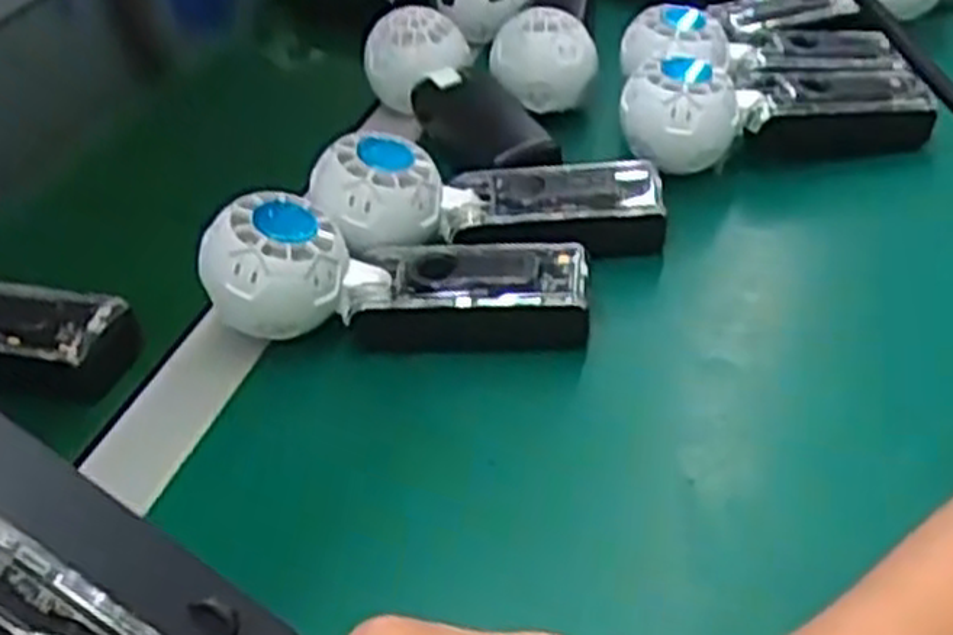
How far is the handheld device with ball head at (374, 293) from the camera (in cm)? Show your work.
Endpoints: (197, 256), (587, 300)
Physical size: about 17.6 cm
Apparent size = sqrt((587 - 197)^2 + (300 - 256)^2) = 392 px
Focal length: about 1040 px
Depth = focal length * physical size / apparent size = 1040 * 17.6 / 392 = 46.7 cm
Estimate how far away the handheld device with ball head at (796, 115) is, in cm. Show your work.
Endpoints: (620, 113), (936, 113)
Physical size: about 17.6 cm
Apparent size = 936 - 620 = 316 px
Depth = focal length * physical size / apparent size = 1040 * 17.6 / 316 = 57.9 cm
